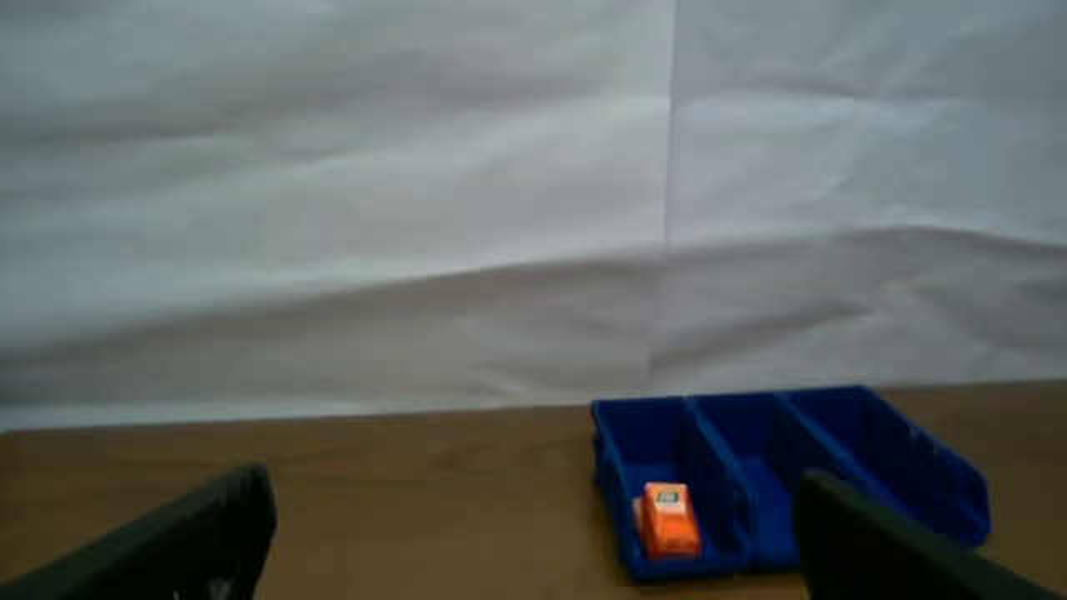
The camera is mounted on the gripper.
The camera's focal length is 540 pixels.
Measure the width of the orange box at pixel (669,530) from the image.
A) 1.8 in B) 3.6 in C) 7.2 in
A) 1.8 in
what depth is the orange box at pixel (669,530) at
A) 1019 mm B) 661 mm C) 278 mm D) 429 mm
D) 429 mm
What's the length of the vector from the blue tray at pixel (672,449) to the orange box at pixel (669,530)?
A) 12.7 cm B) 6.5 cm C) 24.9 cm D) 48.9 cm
A) 12.7 cm
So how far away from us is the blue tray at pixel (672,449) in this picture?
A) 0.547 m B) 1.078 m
A) 0.547 m
